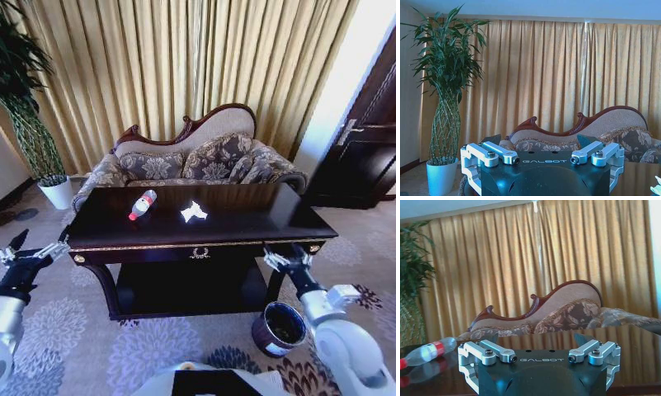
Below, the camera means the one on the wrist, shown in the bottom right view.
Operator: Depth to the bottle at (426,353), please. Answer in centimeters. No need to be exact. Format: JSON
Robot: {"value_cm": 58}
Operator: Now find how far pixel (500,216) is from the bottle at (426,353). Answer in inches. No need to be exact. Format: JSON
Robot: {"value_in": 96}
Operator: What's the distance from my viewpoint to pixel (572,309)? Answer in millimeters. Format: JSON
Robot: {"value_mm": 1674}
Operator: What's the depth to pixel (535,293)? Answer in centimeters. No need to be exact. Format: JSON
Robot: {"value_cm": 249}
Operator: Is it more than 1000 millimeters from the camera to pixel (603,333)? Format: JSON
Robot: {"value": false}
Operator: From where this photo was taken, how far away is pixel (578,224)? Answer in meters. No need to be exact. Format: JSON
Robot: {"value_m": 2.45}
